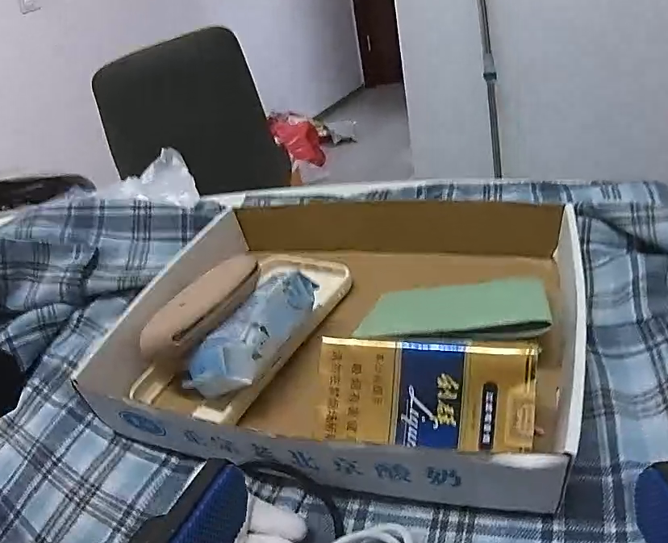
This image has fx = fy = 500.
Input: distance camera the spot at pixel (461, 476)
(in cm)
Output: 15.6 cm
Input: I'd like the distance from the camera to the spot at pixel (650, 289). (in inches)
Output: 9.5 in
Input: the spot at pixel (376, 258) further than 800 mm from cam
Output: no
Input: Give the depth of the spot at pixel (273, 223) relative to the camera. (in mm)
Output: 361 mm
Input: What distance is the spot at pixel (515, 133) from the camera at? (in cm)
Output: 127.1 cm
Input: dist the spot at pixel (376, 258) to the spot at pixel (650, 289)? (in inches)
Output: 7.0 in
